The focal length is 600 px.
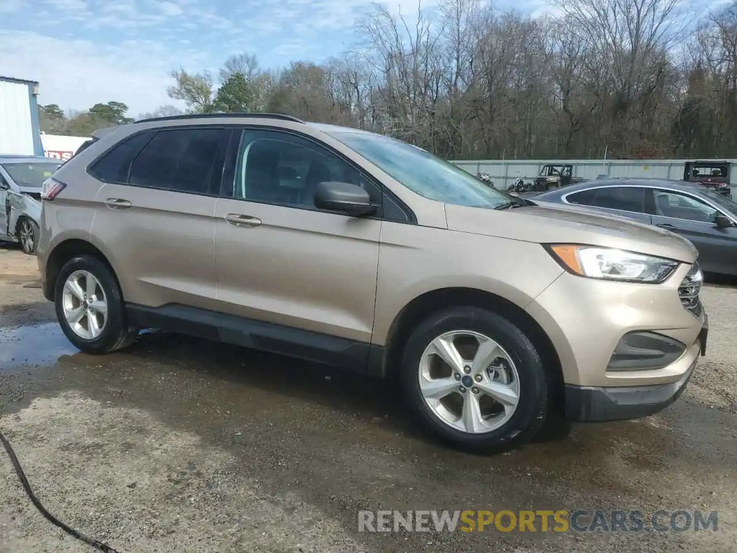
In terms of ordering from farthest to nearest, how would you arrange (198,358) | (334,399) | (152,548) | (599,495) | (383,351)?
(198,358)
(334,399)
(383,351)
(599,495)
(152,548)

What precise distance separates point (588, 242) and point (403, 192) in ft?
3.31

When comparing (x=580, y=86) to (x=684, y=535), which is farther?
(x=580, y=86)

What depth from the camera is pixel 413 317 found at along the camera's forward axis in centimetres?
329

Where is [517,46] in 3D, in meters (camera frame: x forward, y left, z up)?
(46.16, -11.52, 17.80)

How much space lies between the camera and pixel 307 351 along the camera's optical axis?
3545 mm

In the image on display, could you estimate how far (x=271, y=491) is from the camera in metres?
2.79

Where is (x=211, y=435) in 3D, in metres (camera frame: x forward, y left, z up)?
(3.35, 0.89, -0.89)

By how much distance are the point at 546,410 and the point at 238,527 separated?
1565mm

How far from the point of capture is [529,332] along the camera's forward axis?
295cm

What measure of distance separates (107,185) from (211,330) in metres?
1.42

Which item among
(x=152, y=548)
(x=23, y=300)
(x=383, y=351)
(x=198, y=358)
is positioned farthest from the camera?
(x=23, y=300)

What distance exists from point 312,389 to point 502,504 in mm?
1725

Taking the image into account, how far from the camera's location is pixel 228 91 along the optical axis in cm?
6206

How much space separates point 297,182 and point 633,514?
2.50 metres

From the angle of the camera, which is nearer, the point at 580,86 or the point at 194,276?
the point at 194,276

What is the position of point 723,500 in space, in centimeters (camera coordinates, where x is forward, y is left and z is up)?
(278, -166, -105)

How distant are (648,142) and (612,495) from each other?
44.2 m

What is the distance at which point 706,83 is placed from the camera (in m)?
40.2

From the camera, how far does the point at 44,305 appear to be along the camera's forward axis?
6332 millimetres

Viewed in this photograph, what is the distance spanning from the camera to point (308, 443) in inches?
129

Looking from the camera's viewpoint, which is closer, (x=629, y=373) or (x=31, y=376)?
(x=629, y=373)

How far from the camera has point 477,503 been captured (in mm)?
2715
